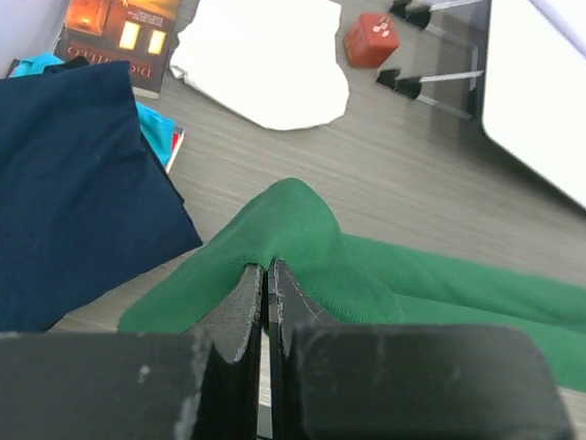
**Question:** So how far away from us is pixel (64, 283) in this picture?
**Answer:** 0.343 m

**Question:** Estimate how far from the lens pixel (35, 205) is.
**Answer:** 0.340 m

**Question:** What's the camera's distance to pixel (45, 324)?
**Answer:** 0.350 m

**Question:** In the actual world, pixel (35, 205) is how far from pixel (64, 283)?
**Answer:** 0.071 m

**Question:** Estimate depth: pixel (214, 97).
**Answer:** 0.528 m

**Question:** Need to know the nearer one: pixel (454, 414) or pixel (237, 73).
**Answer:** Pixel (454, 414)

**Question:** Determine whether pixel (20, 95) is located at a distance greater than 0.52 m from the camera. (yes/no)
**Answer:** No

